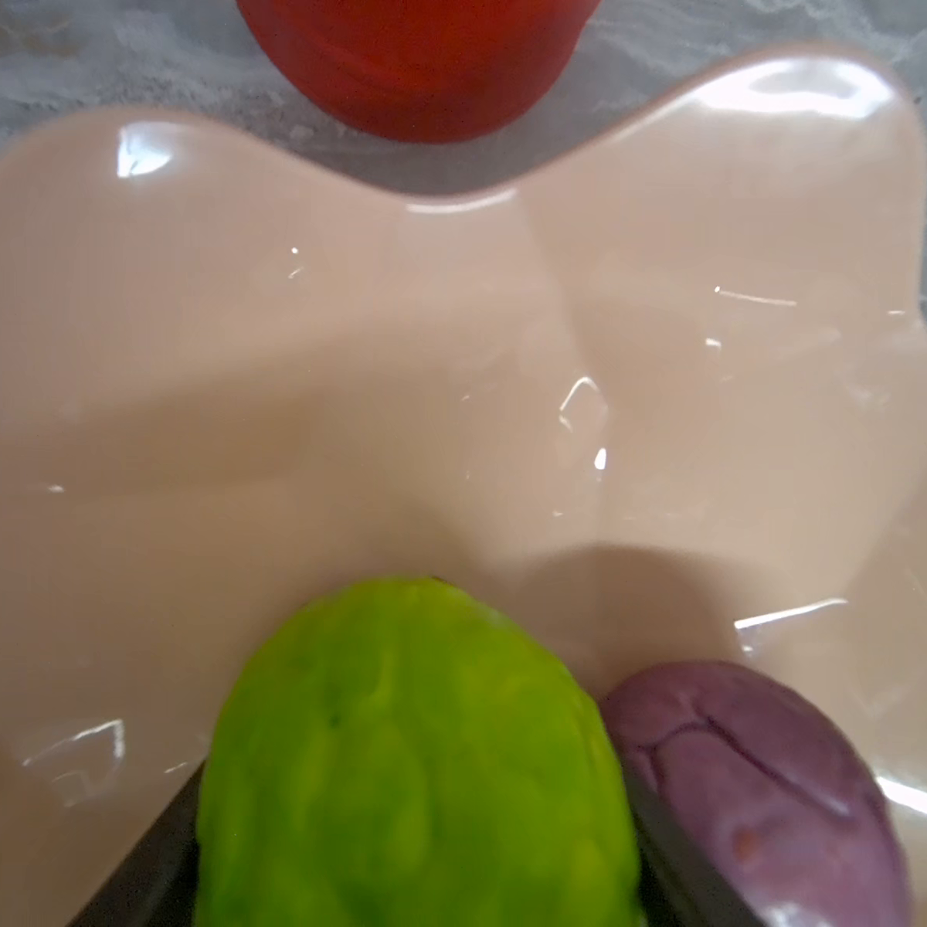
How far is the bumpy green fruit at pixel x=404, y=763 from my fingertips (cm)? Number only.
3.5
